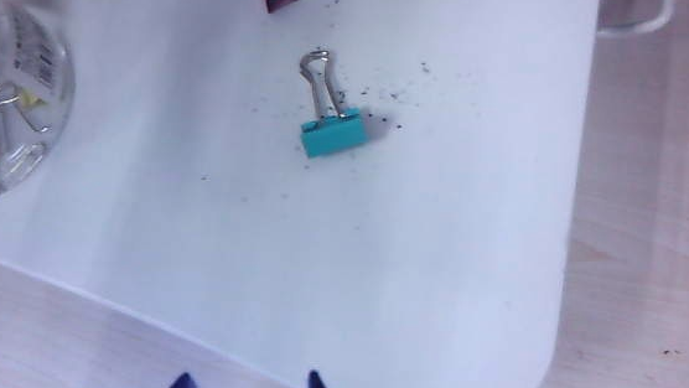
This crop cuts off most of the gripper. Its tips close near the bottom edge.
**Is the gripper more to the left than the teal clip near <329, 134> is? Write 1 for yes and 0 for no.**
1

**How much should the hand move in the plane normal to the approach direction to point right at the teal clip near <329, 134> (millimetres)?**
Right 15 mm, down 28 mm.

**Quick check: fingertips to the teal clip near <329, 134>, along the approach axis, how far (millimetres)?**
Roughly 138 mm.

